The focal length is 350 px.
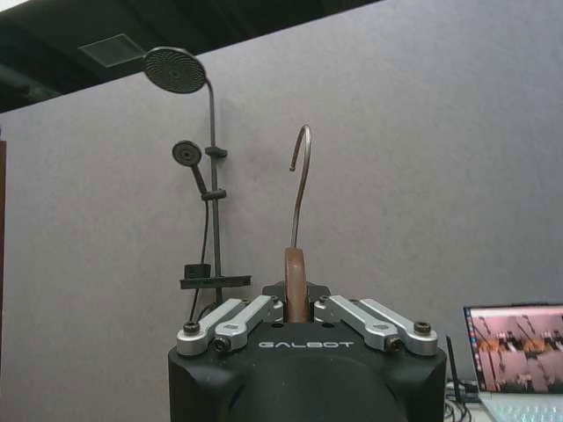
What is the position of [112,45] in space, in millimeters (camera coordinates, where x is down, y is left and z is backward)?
(-1670, 1645, -3390)

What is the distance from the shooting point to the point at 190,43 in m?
3.46

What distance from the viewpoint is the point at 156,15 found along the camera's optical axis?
10.250 ft

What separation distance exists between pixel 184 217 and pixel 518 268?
129.7 centimetres

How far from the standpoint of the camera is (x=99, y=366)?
1.62 m

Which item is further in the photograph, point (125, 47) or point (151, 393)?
point (125, 47)

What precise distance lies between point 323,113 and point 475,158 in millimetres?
585

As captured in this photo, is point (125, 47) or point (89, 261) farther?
point (125, 47)

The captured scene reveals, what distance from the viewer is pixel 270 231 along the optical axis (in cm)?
141.6

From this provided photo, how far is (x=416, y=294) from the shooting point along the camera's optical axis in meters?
1.21

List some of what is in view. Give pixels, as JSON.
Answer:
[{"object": "wooden hanger", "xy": [296, 280]}]

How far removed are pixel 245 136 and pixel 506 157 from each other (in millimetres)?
988

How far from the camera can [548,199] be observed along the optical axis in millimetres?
1110

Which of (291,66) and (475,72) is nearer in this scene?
(475,72)

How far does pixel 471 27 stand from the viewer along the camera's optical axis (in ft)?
4.10

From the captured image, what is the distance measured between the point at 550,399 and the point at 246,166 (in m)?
1.23

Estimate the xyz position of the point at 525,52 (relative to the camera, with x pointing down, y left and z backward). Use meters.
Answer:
(-0.557, -0.854, -1.182)

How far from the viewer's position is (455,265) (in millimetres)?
1178
